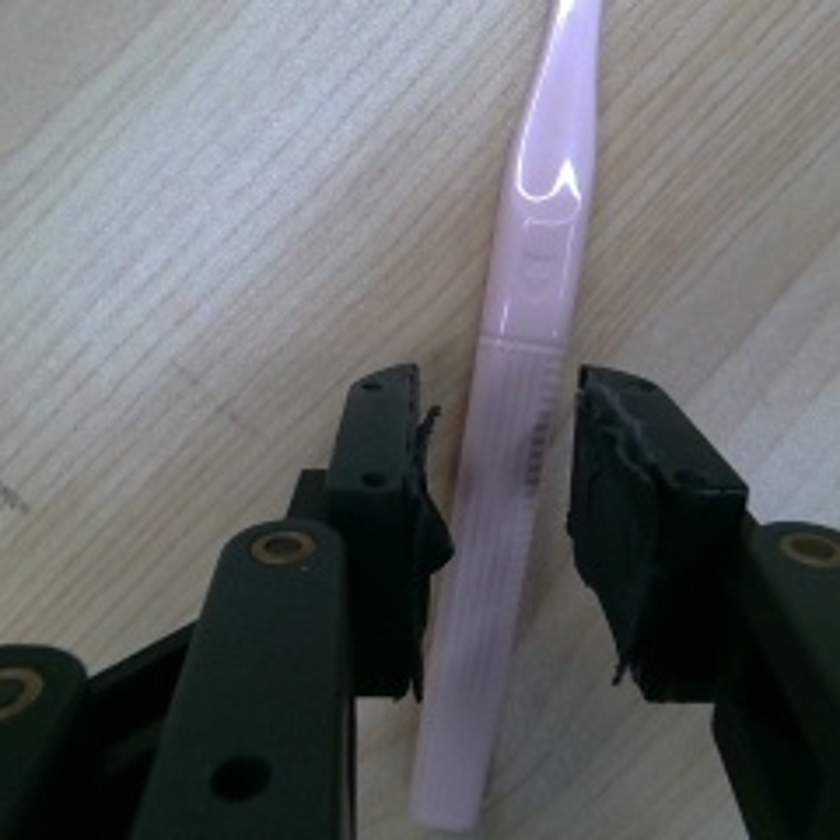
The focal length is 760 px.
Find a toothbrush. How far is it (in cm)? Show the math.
Position in the image: (526, 330)
Endpoints: (466, 406), (553, 421)
Size in pixels = sqrt((553 - 466)^2 + (421 - 406)^2) = 88 px
Actual size ≈ 1.3 cm
Depth = focal length * actual size / size in pixels = 760 * 1.3 / 88 = 11.2 cm
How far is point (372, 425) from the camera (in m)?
0.084
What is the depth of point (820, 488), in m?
0.120
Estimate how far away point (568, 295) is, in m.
0.110
